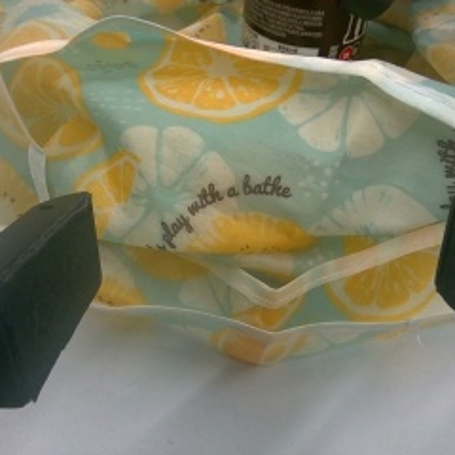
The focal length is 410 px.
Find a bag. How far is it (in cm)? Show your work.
Location: (272, 167)
Opposite edges: (255, 52), (255, 363)
Apparent size = 363 - 52 = 311 px
Real size ≈ 9.4 cm
Distance = focal length · real size / apparent size = 410 · 9.4 / 311 = 12.4 cm
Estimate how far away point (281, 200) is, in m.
0.12
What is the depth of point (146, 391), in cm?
12.6
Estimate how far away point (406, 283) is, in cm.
14.5
